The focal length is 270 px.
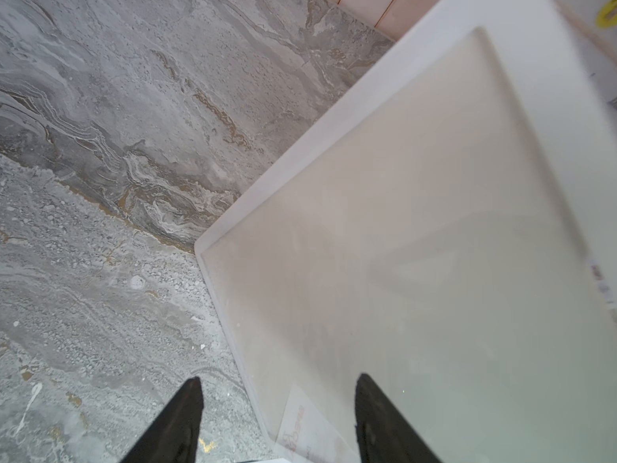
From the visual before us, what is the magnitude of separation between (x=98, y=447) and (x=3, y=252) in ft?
0.465

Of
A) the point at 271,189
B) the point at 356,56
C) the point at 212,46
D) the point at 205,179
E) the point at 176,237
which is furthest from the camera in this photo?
the point at 356,56

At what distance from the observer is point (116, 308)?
18.2cm

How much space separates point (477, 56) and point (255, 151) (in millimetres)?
216

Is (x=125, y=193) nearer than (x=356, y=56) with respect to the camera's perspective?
Yes

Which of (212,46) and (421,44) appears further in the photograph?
(212,46)

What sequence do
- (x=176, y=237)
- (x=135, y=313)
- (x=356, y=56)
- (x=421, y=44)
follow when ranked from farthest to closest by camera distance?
1. (x=356, y=56)
2. (x=176, y=237)
3. (x=135, y=313)
4. (x=421, y=44)

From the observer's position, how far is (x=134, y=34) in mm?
232

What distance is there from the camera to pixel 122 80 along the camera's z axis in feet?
0.718

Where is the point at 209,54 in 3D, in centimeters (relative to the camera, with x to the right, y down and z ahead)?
(-10.1, -16.7, 26.1)

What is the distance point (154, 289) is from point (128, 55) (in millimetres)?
199

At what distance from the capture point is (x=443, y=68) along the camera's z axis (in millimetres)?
72

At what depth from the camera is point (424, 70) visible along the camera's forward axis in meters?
0.075

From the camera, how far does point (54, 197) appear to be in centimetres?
17.9

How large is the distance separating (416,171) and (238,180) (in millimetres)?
193

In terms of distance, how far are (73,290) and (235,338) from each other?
4.83 inches

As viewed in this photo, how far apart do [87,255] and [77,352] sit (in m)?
0.065

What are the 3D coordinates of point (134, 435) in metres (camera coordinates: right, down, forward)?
(-0.123, 0.135, 0.172)

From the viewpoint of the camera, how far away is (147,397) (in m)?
0.180

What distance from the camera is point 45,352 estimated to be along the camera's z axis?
0.159 meters

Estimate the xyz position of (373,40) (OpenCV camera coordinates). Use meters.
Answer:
(0.083, -0.236, 0.367)

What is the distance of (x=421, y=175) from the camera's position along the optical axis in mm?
81

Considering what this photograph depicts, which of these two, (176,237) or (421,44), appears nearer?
(421,44)
